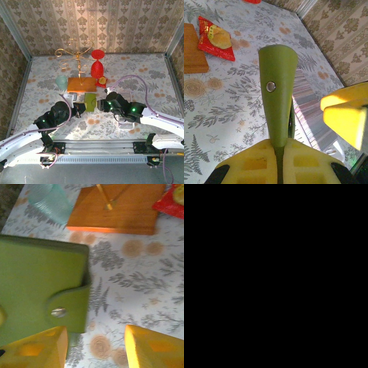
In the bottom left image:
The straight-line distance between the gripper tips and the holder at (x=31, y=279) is 60 mm.
